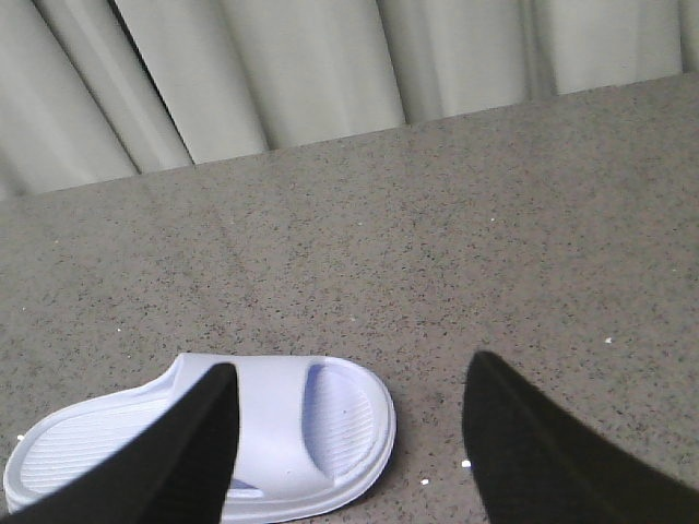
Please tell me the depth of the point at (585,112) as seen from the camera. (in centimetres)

Estimated at 54 centimetres.

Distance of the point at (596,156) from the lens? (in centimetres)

Around 48 centimetres.

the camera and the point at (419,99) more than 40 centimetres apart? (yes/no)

yes

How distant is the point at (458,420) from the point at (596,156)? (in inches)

12 inches or so.

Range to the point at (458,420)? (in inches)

The point at (458,420) sits about 12 inches away.

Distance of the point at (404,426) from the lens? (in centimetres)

32 centimetres or so.

